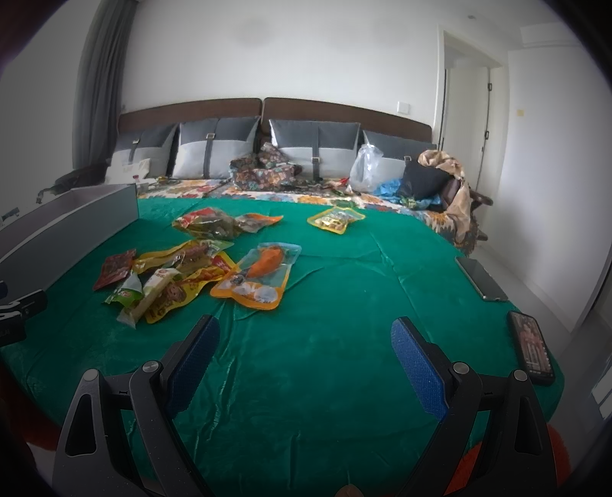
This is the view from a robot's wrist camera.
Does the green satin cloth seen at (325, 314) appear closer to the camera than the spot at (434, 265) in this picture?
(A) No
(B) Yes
B
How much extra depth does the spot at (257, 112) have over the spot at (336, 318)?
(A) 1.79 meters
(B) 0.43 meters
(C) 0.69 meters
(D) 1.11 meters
D
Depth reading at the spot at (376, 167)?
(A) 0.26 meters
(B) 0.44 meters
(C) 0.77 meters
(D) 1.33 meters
D
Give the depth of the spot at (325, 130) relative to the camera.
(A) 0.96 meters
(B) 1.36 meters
B
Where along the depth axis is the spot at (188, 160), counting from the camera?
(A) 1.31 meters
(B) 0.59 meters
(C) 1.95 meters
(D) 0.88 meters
A
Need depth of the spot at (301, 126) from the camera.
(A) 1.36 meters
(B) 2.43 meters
A
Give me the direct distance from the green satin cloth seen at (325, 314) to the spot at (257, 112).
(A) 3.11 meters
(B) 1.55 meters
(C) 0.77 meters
B
